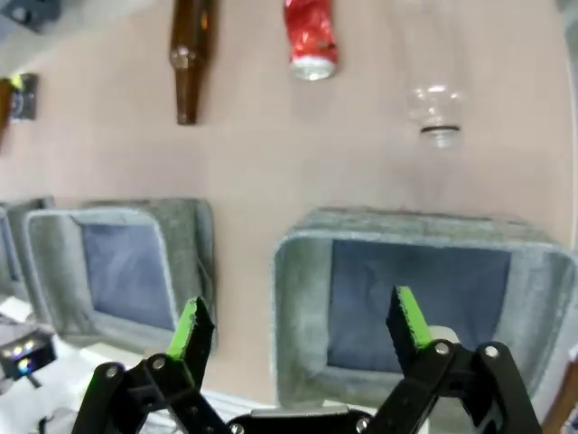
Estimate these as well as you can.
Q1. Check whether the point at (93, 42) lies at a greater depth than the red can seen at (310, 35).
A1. Yes

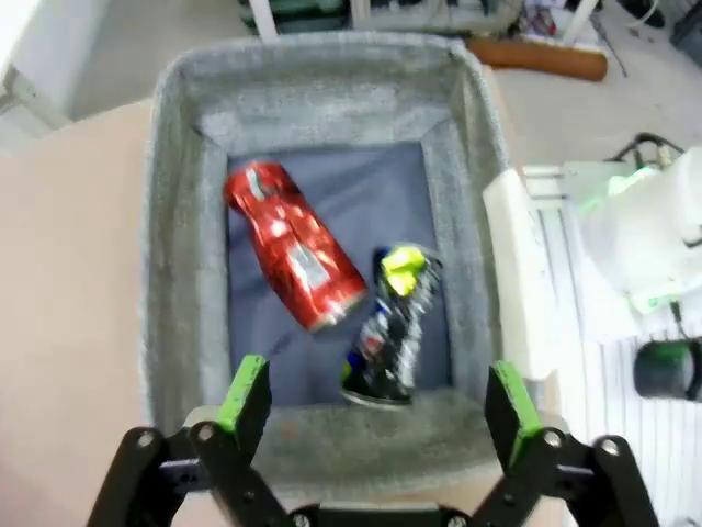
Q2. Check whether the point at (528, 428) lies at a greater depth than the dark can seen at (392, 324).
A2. No

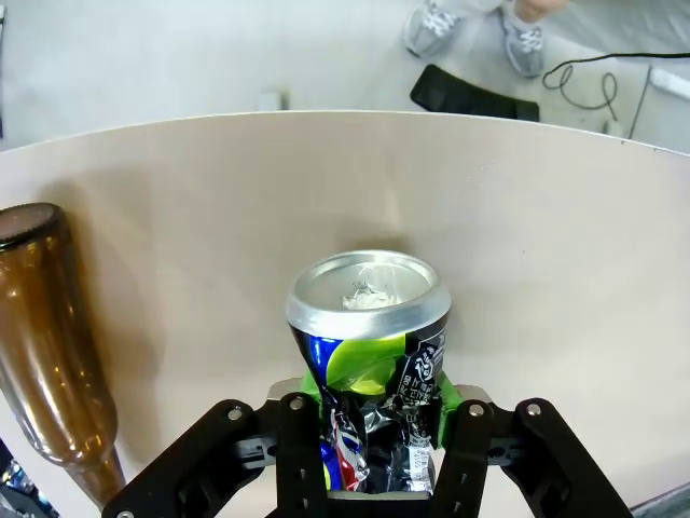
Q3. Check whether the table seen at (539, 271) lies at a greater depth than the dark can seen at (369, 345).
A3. Yes

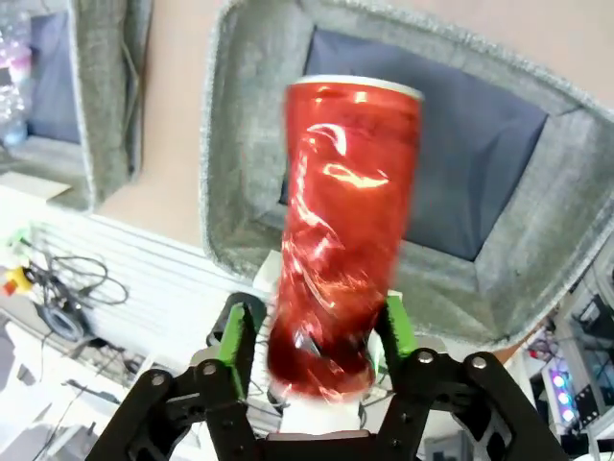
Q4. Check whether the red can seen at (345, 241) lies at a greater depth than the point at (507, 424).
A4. Yes

